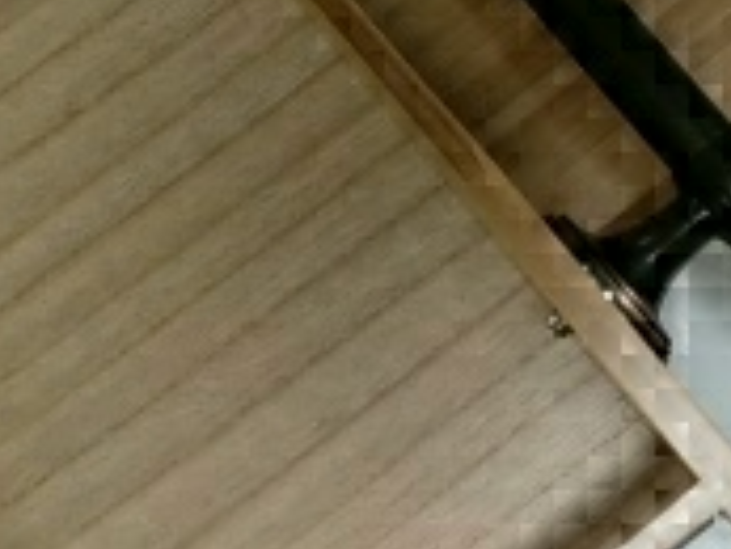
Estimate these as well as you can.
- farther from lens, point 576,217 or the black bar handle located at 555,2: point 576,217
- depth to the pulled-out drawer located at 65,285 (metres): 0.44
- range to point 348,116 (metres): 0.43
- estimated depth of point 120,327 (metres): 0.44
- distance from camera to point 496,86 (metres): 0.43
- point 589,107 distance from lens (metres): 0.43
- point 319,204 z-depth (metres): 0.43
